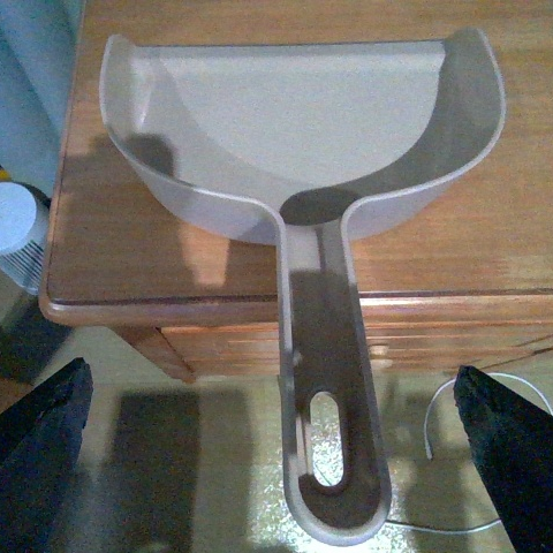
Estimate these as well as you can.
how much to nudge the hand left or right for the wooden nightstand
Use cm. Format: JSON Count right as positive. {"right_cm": 13.6}
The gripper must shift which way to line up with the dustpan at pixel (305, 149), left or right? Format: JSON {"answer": "right"}
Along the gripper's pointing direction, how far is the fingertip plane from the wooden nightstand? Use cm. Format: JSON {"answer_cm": 14.6}
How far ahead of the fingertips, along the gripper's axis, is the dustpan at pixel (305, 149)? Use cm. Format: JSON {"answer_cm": 21.6}
